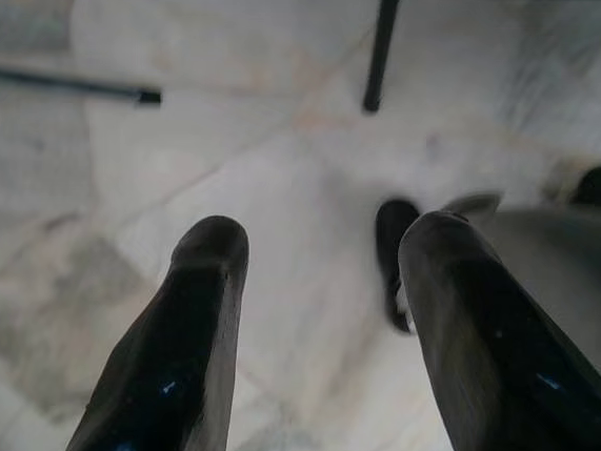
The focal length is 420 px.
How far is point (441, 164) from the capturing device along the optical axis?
58.8 centimetres

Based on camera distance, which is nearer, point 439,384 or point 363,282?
point 439,384

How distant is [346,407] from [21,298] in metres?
0.542

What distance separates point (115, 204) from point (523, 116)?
598 millimetres

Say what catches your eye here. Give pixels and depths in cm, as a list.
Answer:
- marble floor [219, 158]: 61.0 cm

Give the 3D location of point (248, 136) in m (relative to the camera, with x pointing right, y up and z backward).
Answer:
(-0.073, 0.127, -0.602)

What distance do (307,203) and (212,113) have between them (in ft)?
0.619

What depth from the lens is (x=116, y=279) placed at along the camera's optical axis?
0.647 meters

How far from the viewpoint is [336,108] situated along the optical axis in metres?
0.589

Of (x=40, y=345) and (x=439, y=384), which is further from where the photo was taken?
(x=40, y=345)

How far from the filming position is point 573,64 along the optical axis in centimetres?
56.7

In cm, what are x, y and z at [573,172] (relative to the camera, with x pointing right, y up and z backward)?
(37.3, 7.2, -58.0)

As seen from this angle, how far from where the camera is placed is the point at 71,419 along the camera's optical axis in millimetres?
692

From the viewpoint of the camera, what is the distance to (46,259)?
25.72 inches

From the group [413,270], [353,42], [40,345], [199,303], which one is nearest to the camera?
[199,303]

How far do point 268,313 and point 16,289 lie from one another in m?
0.411

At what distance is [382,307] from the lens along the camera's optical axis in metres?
0.618

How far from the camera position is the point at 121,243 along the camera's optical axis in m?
0.639
